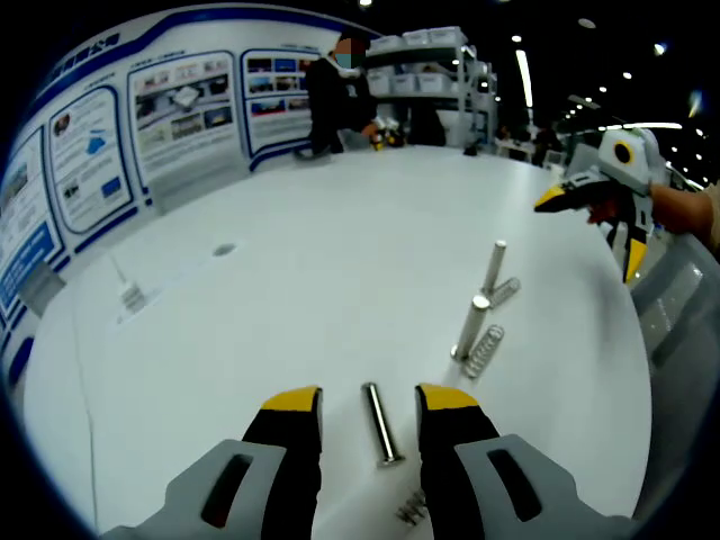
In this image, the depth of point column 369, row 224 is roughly 364 mm.
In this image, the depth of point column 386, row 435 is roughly 118 mm.
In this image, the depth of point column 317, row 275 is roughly 263 mm.
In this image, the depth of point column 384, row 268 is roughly 266 mm.
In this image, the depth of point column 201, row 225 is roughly 442 mm.
